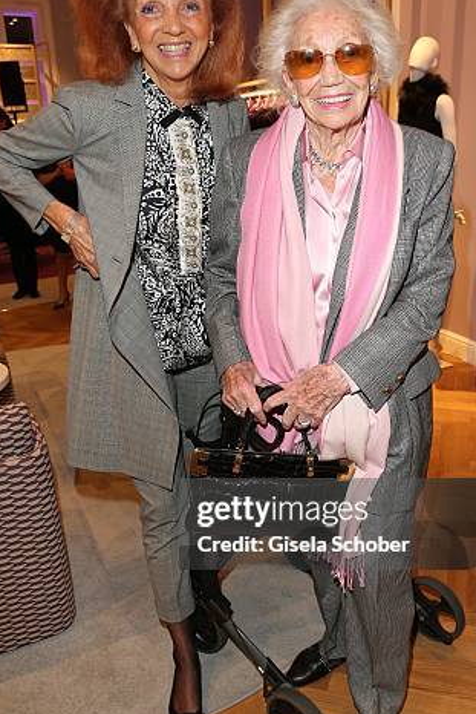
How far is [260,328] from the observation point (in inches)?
59.3

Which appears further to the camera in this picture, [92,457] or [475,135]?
[475,135]

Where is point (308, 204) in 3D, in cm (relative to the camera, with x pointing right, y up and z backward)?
(15, 33, -142)

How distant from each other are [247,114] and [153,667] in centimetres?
171

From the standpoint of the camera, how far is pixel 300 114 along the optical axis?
4.81 ft

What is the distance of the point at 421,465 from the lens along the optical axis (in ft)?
5.13

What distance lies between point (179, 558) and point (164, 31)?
1312 mm

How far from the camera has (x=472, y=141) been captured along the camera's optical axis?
14.1 feet

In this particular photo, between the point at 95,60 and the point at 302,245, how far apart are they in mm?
710

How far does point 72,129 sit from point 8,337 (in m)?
4.46

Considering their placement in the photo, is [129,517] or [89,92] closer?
[89,92]

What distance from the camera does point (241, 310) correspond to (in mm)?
1565

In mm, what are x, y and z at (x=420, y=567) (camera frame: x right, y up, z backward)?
(702, -811, -2515)

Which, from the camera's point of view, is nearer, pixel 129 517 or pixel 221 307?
pixel 221 307

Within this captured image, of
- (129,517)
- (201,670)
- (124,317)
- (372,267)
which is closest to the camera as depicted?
(372,267)

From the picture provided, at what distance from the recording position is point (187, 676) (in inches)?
74.2

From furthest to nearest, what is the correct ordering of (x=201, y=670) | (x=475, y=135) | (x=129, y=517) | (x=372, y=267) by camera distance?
(x=475, y=135) → (x=129, y=517) → (x=201, y=670) → (x=372, y=267)

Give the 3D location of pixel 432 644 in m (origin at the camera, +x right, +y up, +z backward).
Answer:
(0.64, -0.94, -2.14)

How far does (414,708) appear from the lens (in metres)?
1.90

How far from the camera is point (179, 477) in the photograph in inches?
69.7

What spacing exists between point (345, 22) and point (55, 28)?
11.7 meters

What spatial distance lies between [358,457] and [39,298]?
612 cm

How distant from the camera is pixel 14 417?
6.57ft
